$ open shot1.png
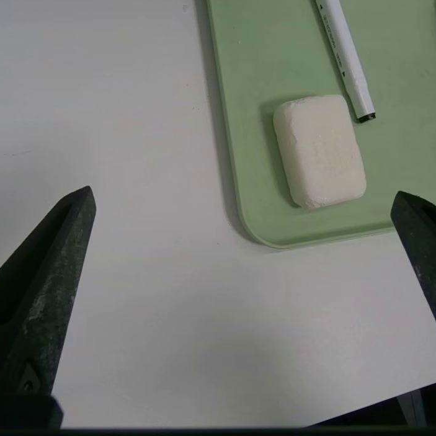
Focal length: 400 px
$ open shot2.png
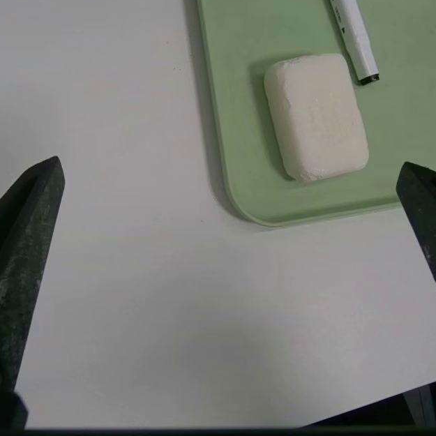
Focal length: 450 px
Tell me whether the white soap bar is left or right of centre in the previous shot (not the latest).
right
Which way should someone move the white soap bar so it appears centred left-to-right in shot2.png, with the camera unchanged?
left
